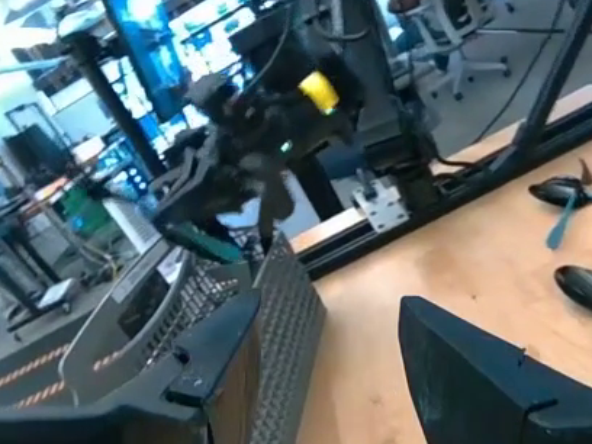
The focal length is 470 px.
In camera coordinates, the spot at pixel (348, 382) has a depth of 47 centimetres.
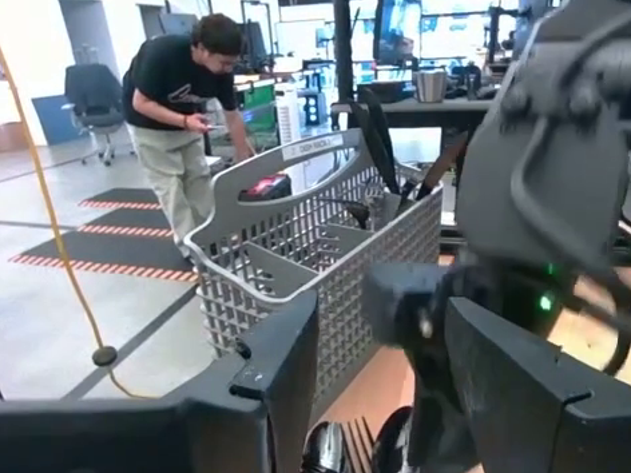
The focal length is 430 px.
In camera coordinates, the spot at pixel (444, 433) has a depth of 23 centimetres.
